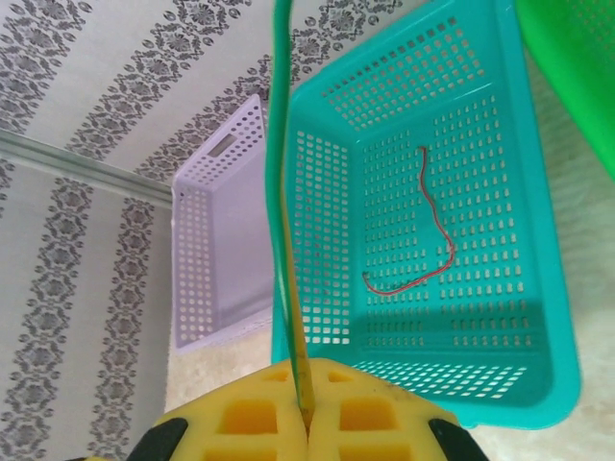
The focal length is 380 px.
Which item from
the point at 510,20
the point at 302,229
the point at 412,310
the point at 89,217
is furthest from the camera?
the point at 89,217

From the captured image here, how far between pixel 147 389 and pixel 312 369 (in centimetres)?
79.3

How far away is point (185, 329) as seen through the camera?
1.959ft

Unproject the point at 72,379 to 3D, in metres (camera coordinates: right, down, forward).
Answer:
(-0.418, 0.258, 0.665)

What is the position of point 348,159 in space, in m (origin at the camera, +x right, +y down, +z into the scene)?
(0.053, -0.098, 0.498)

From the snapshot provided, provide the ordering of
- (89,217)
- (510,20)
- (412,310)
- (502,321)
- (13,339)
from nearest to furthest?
(510,20)
(502,321)
(412,310)
(13,339)
(89,217)

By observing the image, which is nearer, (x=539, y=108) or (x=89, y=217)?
(x=539, y=108)

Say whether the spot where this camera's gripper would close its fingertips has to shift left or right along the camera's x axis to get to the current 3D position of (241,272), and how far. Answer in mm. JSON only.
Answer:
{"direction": "left", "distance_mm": 110}

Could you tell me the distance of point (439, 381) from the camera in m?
0.303

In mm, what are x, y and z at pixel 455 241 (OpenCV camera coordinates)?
(150, 7, 383)

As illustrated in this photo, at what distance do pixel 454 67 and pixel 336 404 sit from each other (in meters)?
0.406

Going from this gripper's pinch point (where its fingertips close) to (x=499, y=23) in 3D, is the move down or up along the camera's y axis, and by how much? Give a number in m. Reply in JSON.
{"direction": "up", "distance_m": 0.201}

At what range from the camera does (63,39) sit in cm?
49.9

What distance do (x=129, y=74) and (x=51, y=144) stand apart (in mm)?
273

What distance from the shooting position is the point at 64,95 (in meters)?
0.594

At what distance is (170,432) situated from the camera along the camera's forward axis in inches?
2.36

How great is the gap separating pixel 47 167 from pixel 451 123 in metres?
0.725

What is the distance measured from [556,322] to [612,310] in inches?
4.26

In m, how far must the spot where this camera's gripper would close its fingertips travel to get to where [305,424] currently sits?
0.030

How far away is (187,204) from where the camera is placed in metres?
0.702

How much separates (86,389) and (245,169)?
491mm

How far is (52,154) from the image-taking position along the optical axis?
71.8 centimetres

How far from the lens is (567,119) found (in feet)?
1.110

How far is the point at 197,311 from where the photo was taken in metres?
0.628

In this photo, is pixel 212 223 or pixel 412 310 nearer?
pixel 412 310

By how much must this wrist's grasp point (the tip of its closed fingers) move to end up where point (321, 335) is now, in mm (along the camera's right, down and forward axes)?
(14, 75, 319)
